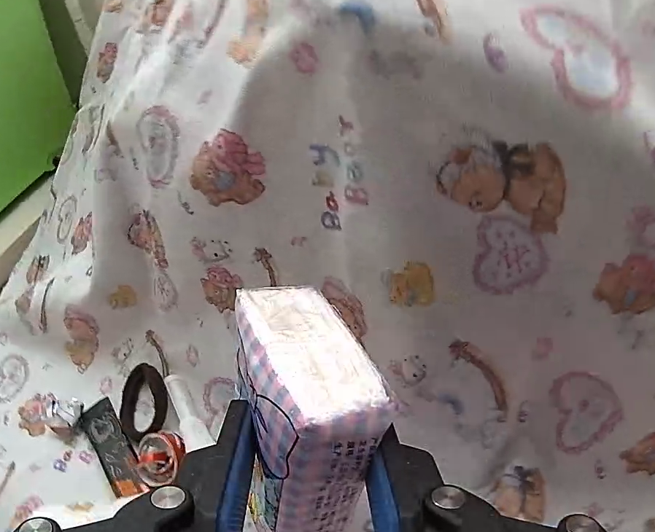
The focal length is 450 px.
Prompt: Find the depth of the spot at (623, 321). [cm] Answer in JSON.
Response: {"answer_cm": 12.0}

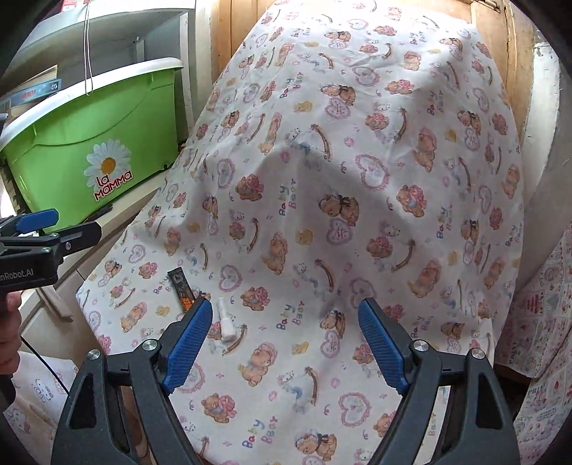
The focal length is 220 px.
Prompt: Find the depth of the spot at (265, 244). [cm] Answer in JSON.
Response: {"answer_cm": 24.7}

